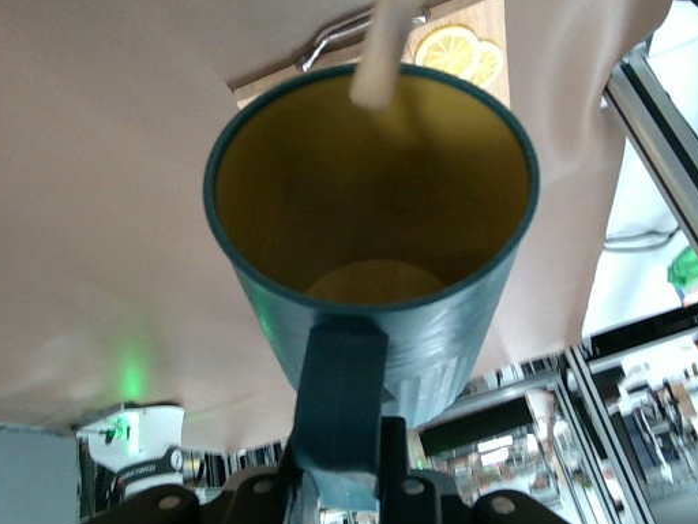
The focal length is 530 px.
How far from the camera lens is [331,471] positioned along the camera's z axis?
0.362ft

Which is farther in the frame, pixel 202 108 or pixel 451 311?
pixel 202 108

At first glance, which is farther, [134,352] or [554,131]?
[134,352]

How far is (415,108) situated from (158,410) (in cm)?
112.6

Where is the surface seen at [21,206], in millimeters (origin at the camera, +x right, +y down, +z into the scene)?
(-320, -54, 535)

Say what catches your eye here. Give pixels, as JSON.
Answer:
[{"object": "peg", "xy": [396, 7]}]

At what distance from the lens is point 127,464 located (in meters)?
1.087

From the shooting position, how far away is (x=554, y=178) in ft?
2.295

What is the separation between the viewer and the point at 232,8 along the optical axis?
40.0 cm

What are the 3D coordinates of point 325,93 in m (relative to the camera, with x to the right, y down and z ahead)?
(-0.007, -0.049, 0.154)

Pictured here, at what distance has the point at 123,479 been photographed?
1089 millimetres

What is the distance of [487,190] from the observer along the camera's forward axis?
15.6cm

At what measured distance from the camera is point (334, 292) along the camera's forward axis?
21.2 cm

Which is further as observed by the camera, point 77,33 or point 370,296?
point 77,33

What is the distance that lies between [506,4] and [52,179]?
44.2cm

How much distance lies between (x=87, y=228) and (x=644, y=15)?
1.977 ft

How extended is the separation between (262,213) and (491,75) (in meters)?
0.394

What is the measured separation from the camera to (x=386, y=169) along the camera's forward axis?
0.179 meters
